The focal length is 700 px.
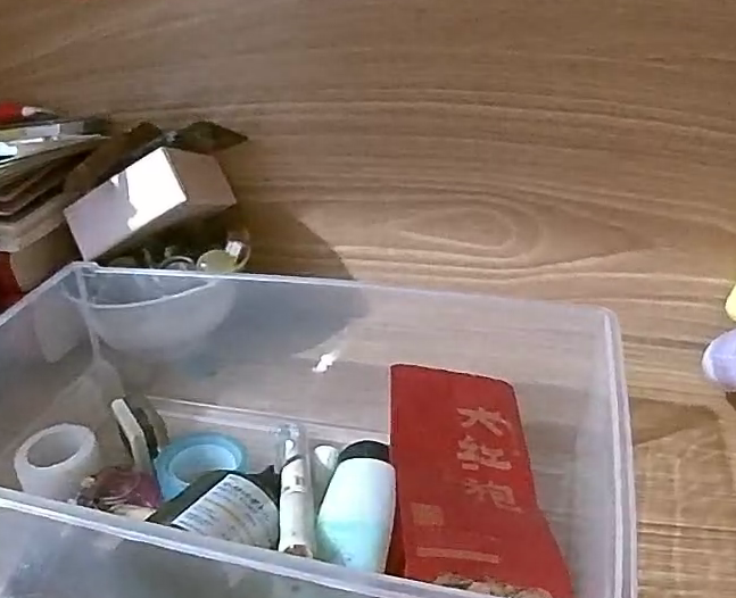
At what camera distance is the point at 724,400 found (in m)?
0.343

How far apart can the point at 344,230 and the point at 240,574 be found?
10.95 inches

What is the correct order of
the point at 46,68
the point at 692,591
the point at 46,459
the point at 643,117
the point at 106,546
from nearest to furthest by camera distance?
1. the point at 106,546
2. the point at 692,591
3. the point at 46,459
4. the point at 643,117
5. the point at 46,68

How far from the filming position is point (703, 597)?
228 millimetres

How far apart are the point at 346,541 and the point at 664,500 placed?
15.6 centimetres

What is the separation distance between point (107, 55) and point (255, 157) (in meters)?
0.116

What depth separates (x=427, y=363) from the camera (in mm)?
301

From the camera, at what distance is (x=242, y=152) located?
1.345 feet

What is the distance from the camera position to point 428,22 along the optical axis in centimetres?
35.6

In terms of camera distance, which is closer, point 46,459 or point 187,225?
point 46,459

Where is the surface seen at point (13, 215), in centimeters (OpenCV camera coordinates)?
(-18.9, -5.2, 34.5)

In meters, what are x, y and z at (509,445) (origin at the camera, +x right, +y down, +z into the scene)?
(0.054, 0.054, 0.260)

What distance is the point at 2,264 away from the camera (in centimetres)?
34.9

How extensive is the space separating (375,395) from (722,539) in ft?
0.547

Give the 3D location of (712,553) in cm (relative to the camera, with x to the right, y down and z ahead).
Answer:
(14.3, 9.6, 24.7)

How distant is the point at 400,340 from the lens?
0.301m

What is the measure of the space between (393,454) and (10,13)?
0.379 metres

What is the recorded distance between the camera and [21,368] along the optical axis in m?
0.289

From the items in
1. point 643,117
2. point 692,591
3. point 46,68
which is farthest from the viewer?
point 46,68

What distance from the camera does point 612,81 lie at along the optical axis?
0.346 meters

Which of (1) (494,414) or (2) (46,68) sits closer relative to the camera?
(1) (494,414)

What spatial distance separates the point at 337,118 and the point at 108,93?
0.484ft

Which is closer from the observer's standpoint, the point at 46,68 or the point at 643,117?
the point at 643,117
